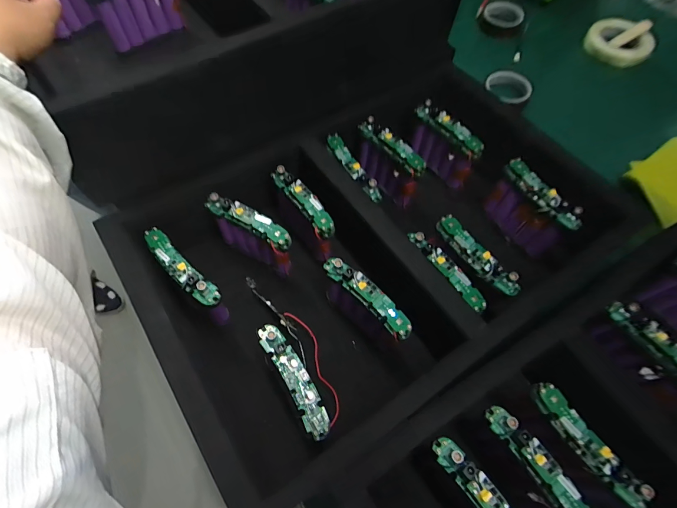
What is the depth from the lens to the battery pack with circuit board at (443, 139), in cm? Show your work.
Opposite edges: (414, 109), (474, 162)
Actual span across the line of sight: about 12.0 cm
Span in pixels = sqrt((474 - 414)^2 + (162 - 109)^2) = 80 px
Focal length: about 340 px
Depth = focal length * actual span / span in pixels = 340 * 12.0 / 80 = 51.0 cm
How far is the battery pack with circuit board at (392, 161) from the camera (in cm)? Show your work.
Opposite edges: (358, 126), (416, 184)
Actual span across the line of sight: about 12.1 cm
Span in pixels = sqrt((416 - 358)^2 + (184 - 126)^2) = 82 px
Depth = focal length * actual span / span in pixels = 340 * 12.1 / 82 = 50.2 cm
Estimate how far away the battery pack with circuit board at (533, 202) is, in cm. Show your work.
Opposite edges: (503, 167), (580, 228)
Actual span across the line of sight: about 13.2 cm
Span in pixels = sqrt((580 - 503)^2 + (228 - 167)^2) = 98 px
Depth = focal length * actual span / span in pixels = 340 * 13.2 / 98 = 45.8 cm
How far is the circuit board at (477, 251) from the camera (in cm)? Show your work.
Opposite edges: (438, 221), (518, 293)
Actual span across the line of sight: about 12.4 cm
Span in pixels = sqrt((518 - 438)^2 + (293 - 221)^2) = 108 px
Depth = focal length * actual span / span in pixels = 340 * 12.4 / 108 = 39.0 cm
